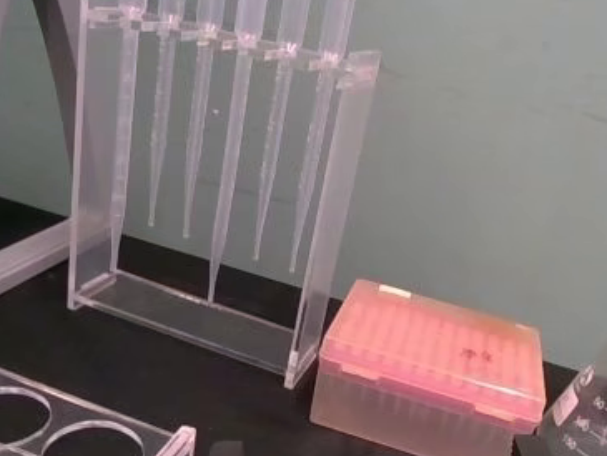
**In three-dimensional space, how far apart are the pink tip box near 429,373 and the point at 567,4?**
482 millimeters

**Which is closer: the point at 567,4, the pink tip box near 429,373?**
the pink tip box near 429,373

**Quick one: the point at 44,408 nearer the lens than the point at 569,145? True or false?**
true

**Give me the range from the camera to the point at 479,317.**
384 millimeters

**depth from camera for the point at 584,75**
663 millimeters

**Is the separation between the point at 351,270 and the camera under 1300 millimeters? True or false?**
true

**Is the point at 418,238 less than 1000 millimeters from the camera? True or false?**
true

